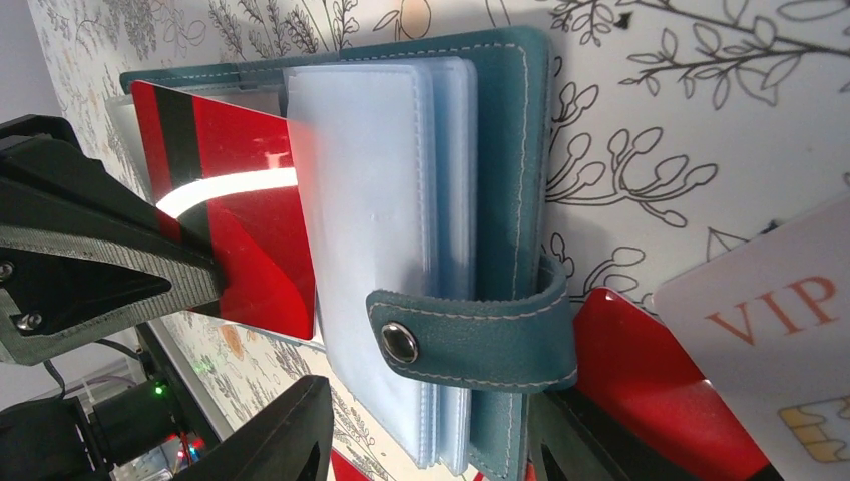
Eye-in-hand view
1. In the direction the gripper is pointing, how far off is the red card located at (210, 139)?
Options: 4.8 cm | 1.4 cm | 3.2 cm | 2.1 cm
4.8 cm
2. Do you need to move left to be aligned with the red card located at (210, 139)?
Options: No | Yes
Yes
